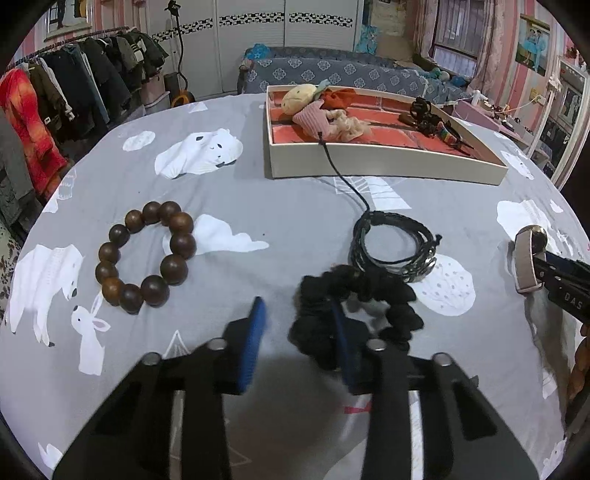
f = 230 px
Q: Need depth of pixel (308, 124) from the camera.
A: 9.2 inches
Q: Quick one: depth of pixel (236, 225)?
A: 6.6 inches
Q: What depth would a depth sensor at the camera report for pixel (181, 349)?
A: 4.3 inches
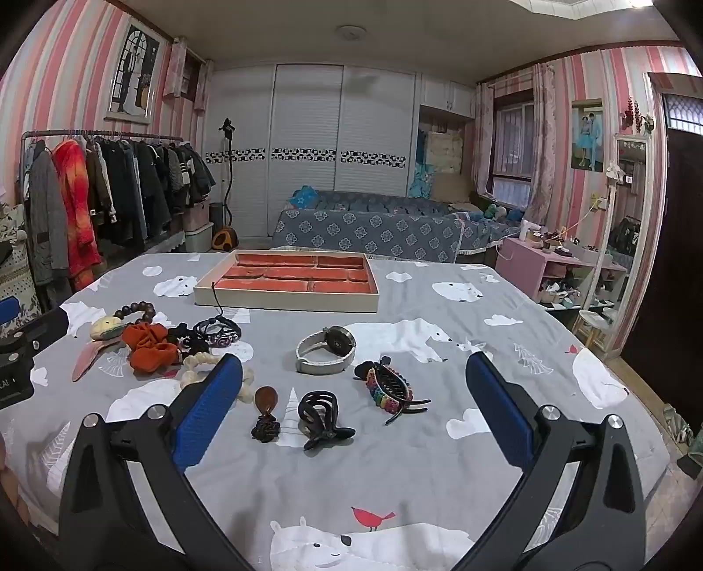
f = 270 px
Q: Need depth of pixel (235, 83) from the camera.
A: 111.0 inches
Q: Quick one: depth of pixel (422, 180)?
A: 143.0 inches
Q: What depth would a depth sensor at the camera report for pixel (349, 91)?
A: 120.9 inches
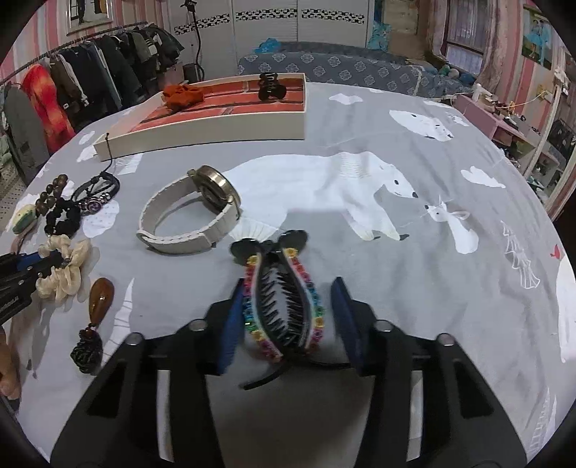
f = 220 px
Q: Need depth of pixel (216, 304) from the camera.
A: 3.6 inches
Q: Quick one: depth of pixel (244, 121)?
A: 8.8 inches
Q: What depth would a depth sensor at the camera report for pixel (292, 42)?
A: 89.9 inches
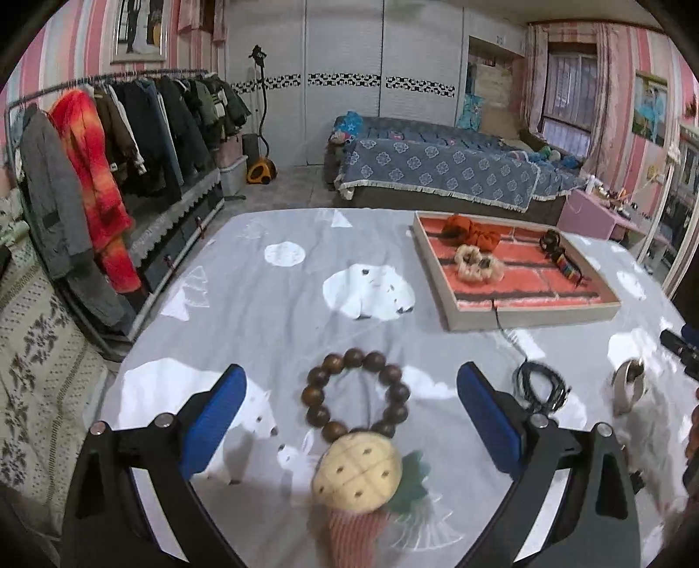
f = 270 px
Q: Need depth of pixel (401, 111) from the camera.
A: 111.8 inches
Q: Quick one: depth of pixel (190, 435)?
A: 2.4 inches
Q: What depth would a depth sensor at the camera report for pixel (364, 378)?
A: 9.4 inches
